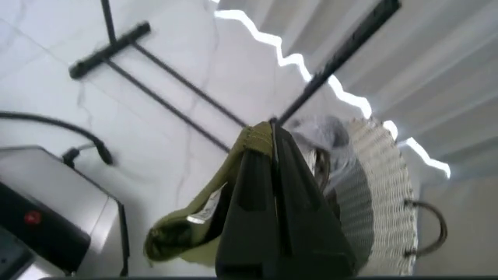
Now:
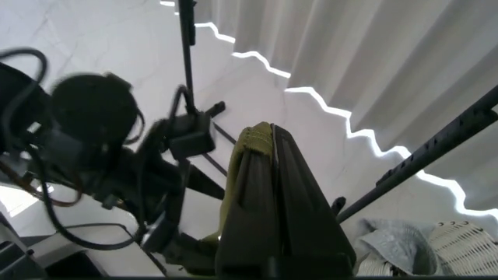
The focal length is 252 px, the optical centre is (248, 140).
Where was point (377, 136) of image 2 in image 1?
[305, 61]
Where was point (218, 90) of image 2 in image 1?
[140, 9]
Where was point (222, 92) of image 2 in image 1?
[145, 11]
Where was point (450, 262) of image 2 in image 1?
[358, 155]
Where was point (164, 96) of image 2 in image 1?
[72, 14]
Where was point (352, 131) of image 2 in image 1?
[284, 56]
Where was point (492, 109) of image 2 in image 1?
[398, 0]
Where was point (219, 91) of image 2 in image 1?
[142, 10]
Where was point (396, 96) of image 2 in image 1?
[322, 20]
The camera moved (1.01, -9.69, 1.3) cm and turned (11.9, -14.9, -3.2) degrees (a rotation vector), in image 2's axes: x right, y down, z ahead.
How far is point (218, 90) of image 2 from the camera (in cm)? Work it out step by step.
Same point in image 1: (140, 9)
Lens distortion: small
With the camera's turn undone = (140, 9) rotated by (-11.9, 14.9, 3.2) degrees = (222, 73)
Disparity in y = 73 - 90 = -17 px
Pixels from centre = 73 - 140 = -67 px
Depth = (focal length * move down - pixels from centre * move ahead) / disparity = (252 * (-9.69) - (-67) * 1.3) / (-17) = (-2441.88 - (-87.1)) / (-17) = -2354.78 / (-17) = 138.5 cm
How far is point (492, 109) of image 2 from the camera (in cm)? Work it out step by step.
Same point in image 1: (398, 0)
Lens distortion: too large to triangulate
Depth ≈ 38.9 cm
